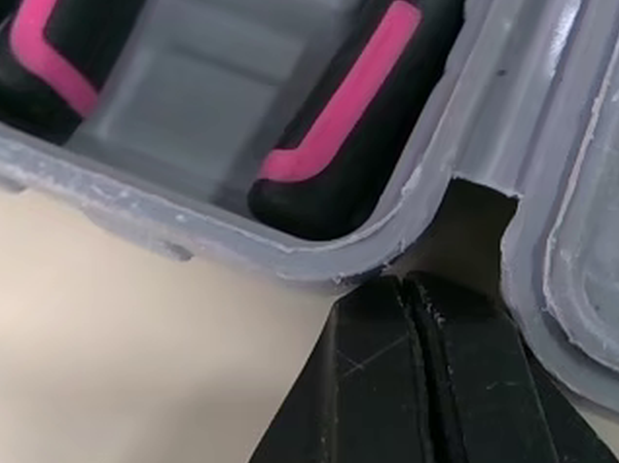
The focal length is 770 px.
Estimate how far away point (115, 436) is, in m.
0.10
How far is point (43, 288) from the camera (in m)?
0.10
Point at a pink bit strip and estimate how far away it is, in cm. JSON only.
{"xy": [298, 164], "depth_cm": 9.0}
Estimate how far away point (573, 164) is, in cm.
8.6
